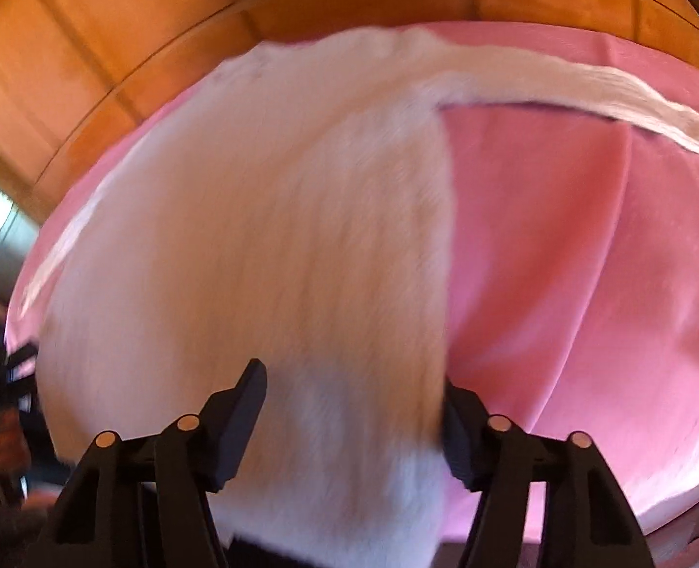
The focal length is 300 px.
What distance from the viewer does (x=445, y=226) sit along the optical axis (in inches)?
5.28

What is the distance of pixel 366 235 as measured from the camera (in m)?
0.13

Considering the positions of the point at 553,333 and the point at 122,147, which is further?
the point at 122,147

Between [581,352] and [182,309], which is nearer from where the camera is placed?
[581,352]

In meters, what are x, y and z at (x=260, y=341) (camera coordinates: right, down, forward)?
(-0.039, 0.025, 0.128)

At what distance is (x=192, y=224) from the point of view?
183 millimetres

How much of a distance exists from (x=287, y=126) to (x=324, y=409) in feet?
0.63

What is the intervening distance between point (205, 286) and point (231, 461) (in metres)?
0.11

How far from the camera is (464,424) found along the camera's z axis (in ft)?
0.25

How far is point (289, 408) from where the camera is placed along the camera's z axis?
0.376 ft

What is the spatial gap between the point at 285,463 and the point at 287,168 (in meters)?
0.16

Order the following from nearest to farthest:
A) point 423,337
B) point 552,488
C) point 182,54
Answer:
point 552,488
point 423,337
point 182,54

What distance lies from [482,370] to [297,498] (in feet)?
0.29

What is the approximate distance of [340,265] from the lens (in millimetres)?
130

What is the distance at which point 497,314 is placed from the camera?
0.372ft

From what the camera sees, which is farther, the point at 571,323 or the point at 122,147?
the point at 122,147

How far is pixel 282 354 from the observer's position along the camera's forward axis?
123 mm

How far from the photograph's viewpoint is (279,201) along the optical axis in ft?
0.52

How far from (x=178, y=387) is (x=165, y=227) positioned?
12.5 cm

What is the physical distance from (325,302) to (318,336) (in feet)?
0.05

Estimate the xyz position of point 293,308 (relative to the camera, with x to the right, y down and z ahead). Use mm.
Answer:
(-24, 10, 129)

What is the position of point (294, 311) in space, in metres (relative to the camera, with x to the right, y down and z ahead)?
(-0.023, 0.011, 0.128)

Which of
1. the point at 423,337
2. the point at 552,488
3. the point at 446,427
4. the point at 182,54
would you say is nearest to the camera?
the point at 552,488
